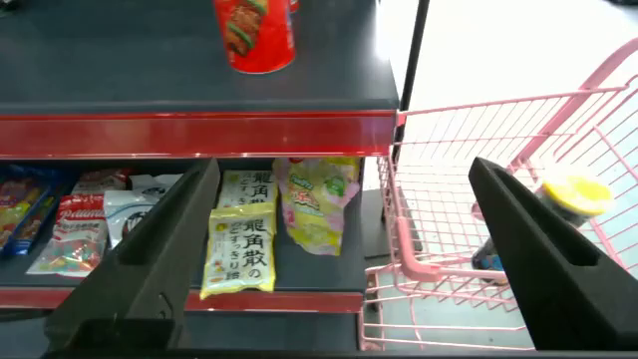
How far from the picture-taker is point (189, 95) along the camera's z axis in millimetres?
269

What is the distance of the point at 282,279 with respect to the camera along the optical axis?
22.31 inches

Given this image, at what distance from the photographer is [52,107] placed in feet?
0.878

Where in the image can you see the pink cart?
(498, 104)

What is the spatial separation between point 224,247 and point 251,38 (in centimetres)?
40.9

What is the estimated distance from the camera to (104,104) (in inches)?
10.48

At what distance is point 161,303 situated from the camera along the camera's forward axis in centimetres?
7.7

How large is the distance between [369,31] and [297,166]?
0.243 m

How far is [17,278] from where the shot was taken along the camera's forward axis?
569mm

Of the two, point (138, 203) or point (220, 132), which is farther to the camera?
point (138, 203)

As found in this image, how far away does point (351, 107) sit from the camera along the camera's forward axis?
0.261m

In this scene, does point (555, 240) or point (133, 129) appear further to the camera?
point (133, 129)

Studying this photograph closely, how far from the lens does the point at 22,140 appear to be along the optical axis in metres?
0.278

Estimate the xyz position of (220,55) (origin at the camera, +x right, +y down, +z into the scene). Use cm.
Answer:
(-9.5, -12.1, 31.9)

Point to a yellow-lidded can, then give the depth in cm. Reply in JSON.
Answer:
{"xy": [570, 193], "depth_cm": 34.6}

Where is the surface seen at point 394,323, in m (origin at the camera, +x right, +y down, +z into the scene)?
(0.222, 0.425, 0.958)

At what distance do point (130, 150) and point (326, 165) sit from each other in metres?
0.286

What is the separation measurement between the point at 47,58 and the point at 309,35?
10.46 inches

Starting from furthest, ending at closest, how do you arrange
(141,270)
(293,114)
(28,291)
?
(28,291)
(293,114)
(141,270)
